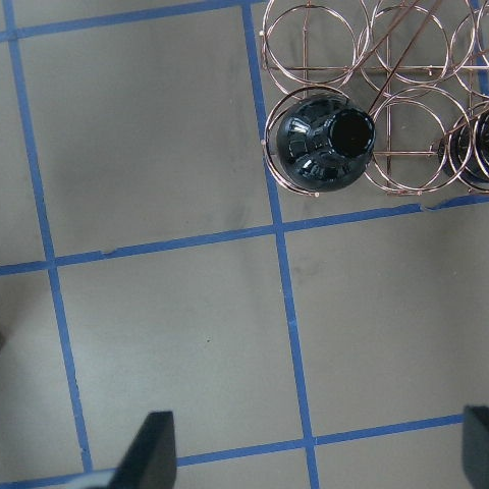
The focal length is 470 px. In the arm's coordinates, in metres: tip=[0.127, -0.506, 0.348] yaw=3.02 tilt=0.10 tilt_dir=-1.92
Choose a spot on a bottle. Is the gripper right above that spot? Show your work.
Bottle: at (324, 134)
Going straight down, the gripper lands at: (285, 293)
Gap right in the picture ≈ 0.017 m
Gap up in the picture ≈ 0.116 m
Picture right, in the arm's axes = (cos(yaw), sin(yaw)) = (cos(3.02), sin(3.02)) = (-0.993, 0.121)
Picture up, in the arm's axes = (-sin(yaw), cos(yaw)) = (-0.121, -0.993)
Move = gap right × picture right + gap up × picture up = 0.017 × (-0.993, 0.121) + 0.116 × (-0.121, -0.993) = (-0.031, -0.113) m
New position = tip + move = (0.127, -0.506) + (-0.031, -0.113) = (0.096, -0.619) m
Length of the move = √((-0.031)² + (-0.113)²) = 0.117 m
Lined up (within 0.02 m)? 0.117 ≥ 0.02, so no
